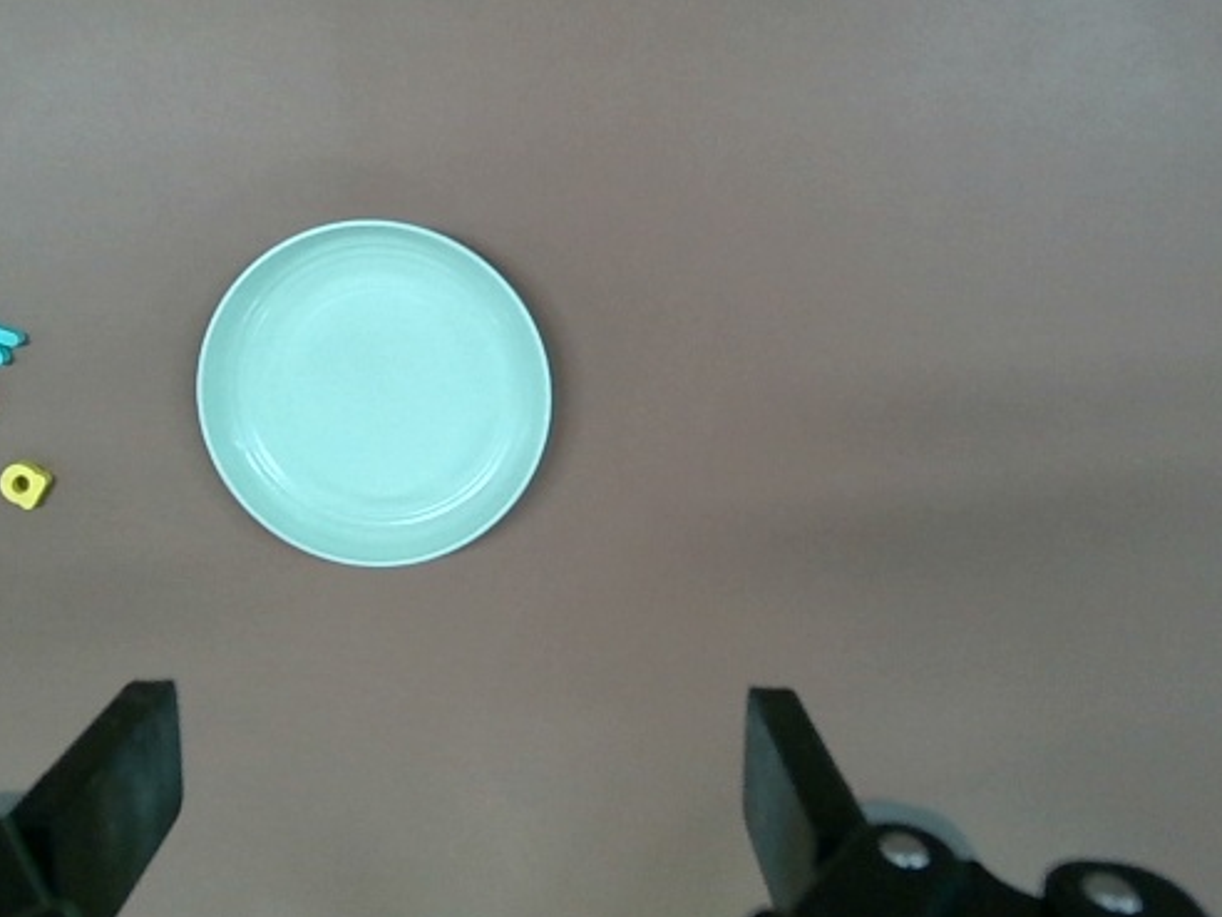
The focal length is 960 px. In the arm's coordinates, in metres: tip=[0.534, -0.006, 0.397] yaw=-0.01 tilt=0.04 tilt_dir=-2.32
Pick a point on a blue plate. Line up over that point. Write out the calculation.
Blue plate: at (371, 366)
Going straight down, the gripper lands at: (526, 367)
Gap right in the image ≈ -0.090 m
Gap up in the image ≈ -0.001 m
Image right, in the arm's axes = (cos(yaw), sin(yaw)) = (cos(-0.01), sin(-0.01)) = (1.000, -0.010)
Image up, in the arm's axes = (-sin(yaw), cos(yaw)) = (0.010, 1.000)
Move = gap right * image right + gap up * image up = -0.090 * (1.000, -0.010) + (-0.001) * (0.010, 1.000) = (-0.090, 0.000) m
Goal = tip + move = (0.534, -0.006) + (-0.090, 0.000) = (0.444, -0.006) m
Length of the move = sqrt((-0.090)^2 + 0.000^2) = 0.090 m
Lined up already (within 0.02 m)? 0.090 >= 0.02, so no
